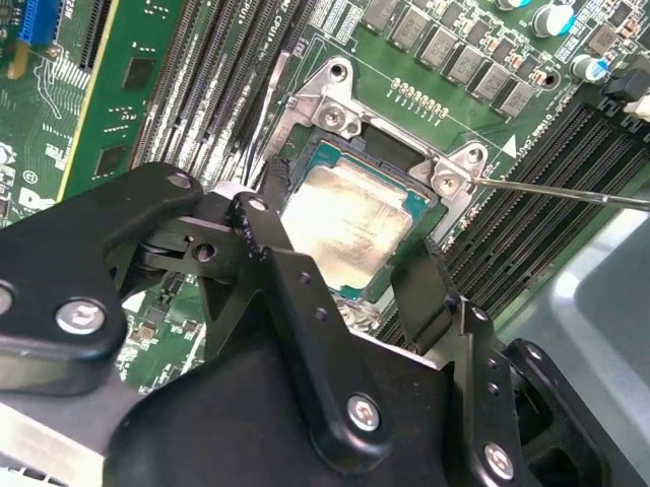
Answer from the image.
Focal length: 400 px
<question>Which lies at a shorter distance from the camera: the thin locking lever at (559, 192) or point (80, 264)?</question>
<answer>Point (80, 264)</answer>
<question>Which lies at a shorter distance from the camera: point (472, 324) or the cpu at (350, 228)?</question>
<answer>Point (472, 324)</answer>
<question>Which lies at a shorter distance from the camera: point (539, 33) or point (553, 172)?</question>
<answer>Point (539, 33)</answer>
